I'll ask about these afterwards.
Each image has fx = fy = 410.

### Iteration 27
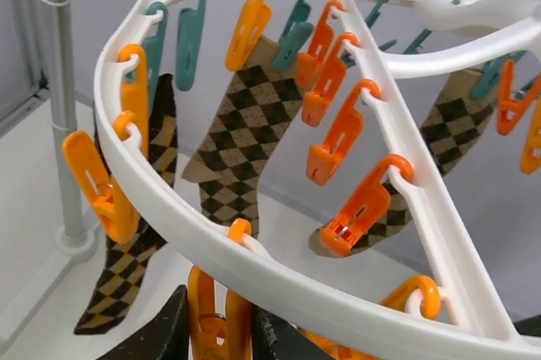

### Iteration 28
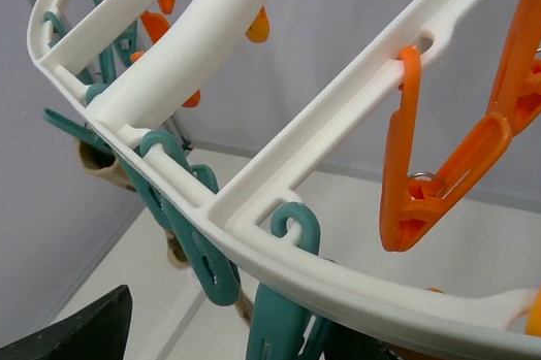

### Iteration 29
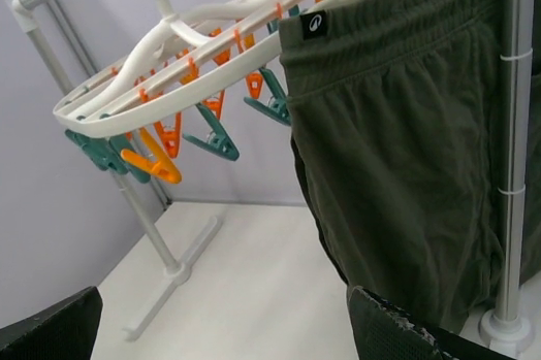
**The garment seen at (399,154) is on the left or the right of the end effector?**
Right.

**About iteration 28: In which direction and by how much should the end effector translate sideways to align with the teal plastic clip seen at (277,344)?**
Right by 1.5 cm.

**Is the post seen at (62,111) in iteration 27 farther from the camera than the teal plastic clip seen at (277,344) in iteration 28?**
Yep.

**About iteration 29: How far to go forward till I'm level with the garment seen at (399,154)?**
About 18.3 cm.

